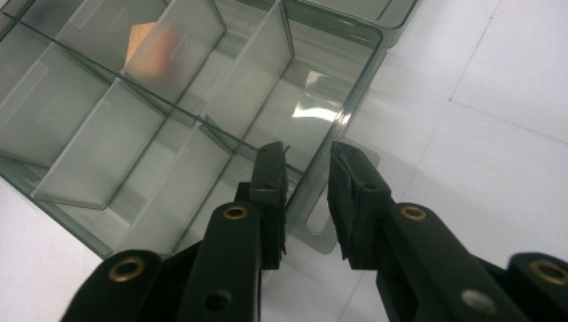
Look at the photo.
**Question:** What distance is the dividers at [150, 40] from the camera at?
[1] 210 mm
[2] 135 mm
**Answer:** [2] 135 mm

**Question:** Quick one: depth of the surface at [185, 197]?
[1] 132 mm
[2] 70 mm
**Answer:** [1] 132 mm

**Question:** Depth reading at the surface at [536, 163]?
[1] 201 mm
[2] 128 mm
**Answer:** [2] 128 mm

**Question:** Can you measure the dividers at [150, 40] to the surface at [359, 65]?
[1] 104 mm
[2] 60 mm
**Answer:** [1] 104 mm

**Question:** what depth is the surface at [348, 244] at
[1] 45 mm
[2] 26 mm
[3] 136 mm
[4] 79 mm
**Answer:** [4] 79 mm

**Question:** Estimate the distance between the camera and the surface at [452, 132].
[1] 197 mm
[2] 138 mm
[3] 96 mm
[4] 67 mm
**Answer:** [2] 138 mm

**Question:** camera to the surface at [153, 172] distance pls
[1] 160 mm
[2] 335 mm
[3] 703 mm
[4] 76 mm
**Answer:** [1] 160 mm

